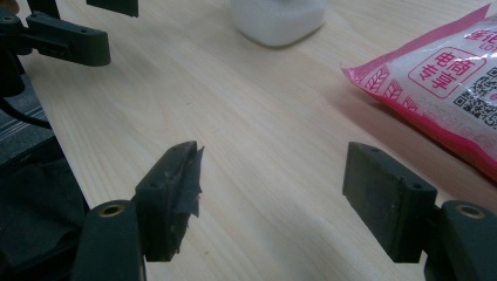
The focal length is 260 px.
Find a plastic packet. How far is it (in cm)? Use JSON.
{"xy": [431, 79], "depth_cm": 13.3}
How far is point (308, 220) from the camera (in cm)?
13.4
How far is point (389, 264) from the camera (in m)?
0.118
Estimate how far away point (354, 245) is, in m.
0.124
